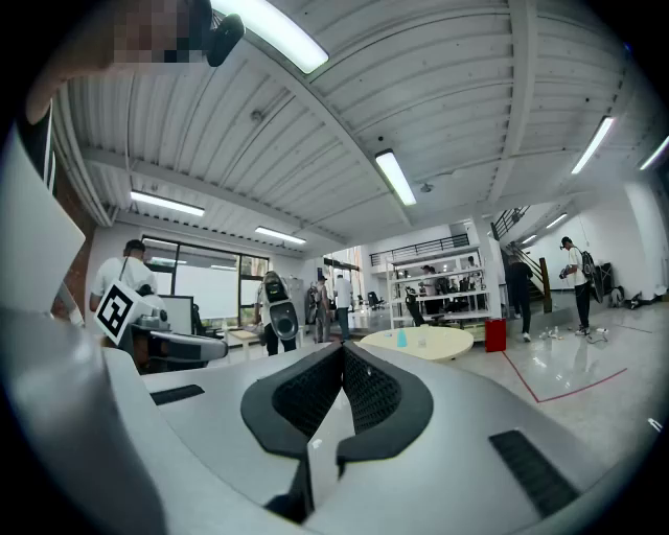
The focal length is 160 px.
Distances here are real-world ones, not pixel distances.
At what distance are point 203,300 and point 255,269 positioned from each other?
1.734 m

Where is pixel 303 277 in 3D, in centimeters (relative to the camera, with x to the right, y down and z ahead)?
(-136.0, 38.6, 568.9)

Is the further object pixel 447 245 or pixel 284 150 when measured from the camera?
pixel 447 245

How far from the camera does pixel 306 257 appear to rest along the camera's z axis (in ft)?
18.208

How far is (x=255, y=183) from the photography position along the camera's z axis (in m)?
2.054

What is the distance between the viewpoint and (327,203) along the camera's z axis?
9.208 feet

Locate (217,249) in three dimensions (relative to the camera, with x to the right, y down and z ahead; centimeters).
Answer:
(-334.7, -48.4, 365.9)

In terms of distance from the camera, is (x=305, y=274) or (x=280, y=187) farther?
(x=305, y=274)

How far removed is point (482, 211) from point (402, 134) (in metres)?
2.611

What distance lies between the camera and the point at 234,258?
4074 mm

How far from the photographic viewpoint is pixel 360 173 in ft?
6.924

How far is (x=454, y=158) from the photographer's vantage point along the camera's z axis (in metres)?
1.680

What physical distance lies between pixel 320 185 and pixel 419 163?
1.516m

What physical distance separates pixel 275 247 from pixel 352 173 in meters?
3.581

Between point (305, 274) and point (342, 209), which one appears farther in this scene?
point (305, 274)

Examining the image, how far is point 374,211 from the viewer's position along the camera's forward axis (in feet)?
10.511

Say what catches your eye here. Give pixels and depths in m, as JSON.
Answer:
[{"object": "table", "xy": [444, 344], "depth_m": 1.017}, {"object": "cup", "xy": [402, 338], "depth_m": 1.142}]

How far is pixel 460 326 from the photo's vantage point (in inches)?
92.50
